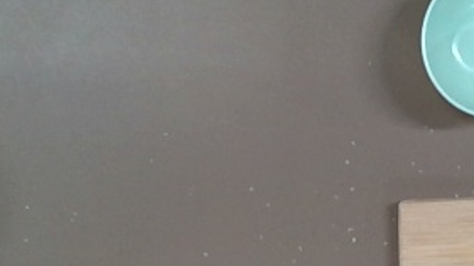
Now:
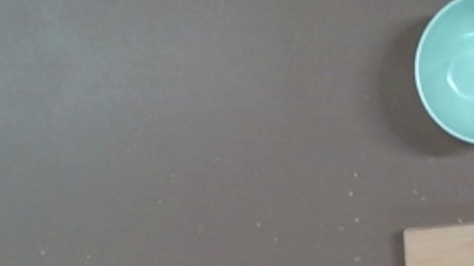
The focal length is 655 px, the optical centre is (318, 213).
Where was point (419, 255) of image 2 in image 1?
[413, 228]
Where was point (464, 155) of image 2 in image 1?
[465, 128]
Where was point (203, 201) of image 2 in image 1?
[195, 162]
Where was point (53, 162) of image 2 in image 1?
[41, 114]
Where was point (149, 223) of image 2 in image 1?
[139, 181]
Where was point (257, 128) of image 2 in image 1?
[254, 90]
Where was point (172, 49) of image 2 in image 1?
[171, 3]
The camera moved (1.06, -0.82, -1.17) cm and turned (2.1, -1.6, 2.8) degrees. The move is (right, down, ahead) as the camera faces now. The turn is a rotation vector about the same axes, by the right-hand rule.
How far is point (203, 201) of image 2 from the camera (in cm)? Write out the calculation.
Match in image 1: (195, 162)
Lens distortion: small
Corrected for the turn = (195, 162) rotated by (-2.1, 1.6, -2.8) degrees = (212, 192)
Disparity in x = 212 − 203 = 9 px, too small to triangulate
Estimated depth ≈ 58.3 cm
